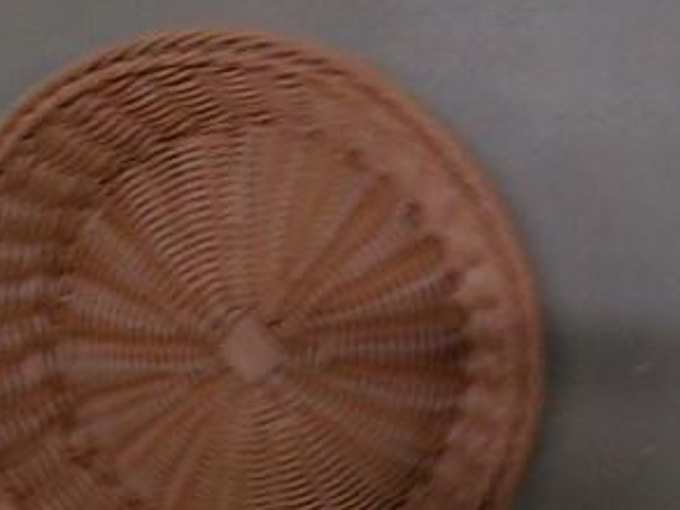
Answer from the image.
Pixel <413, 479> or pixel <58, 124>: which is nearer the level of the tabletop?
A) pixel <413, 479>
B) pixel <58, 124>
A) pixel <413, 479>
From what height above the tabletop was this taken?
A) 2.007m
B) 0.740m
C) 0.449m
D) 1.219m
C) 0.449m
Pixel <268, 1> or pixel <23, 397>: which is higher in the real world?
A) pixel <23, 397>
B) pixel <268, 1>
A) pixel <23, 397>
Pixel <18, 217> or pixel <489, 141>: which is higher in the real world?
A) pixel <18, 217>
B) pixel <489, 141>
A) pixel <18, 217>
